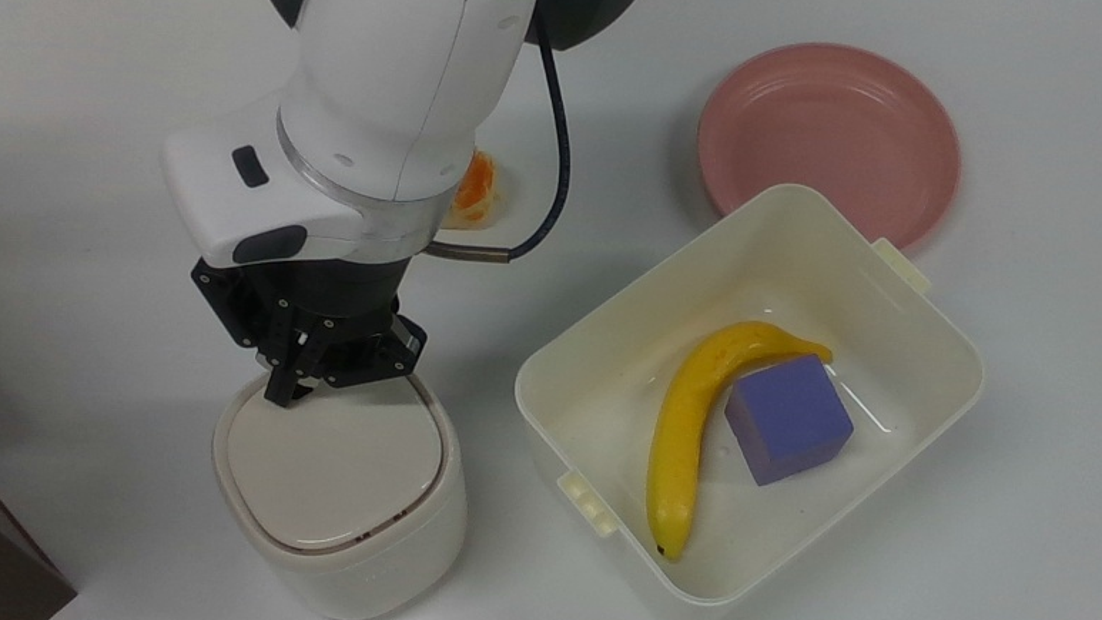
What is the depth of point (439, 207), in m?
0.572
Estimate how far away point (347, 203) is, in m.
0.547
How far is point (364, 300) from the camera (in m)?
0.619
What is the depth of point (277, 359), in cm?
70.1
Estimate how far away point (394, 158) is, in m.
0.528
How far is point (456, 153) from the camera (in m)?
0.547
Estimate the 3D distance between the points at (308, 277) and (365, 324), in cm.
6.4
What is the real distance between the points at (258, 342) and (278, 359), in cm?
1.5
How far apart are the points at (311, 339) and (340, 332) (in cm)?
1.6
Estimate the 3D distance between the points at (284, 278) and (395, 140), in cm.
12.7
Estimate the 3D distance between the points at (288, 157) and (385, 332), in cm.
14.0
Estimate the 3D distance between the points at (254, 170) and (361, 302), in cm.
9.6
